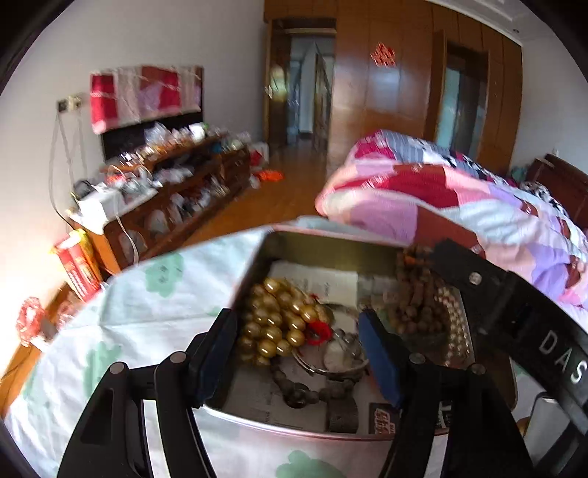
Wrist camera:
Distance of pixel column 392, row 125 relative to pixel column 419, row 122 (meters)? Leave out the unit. 0.35
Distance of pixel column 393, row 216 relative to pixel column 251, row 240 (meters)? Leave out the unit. 0.30
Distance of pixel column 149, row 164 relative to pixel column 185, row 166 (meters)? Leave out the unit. 0.35
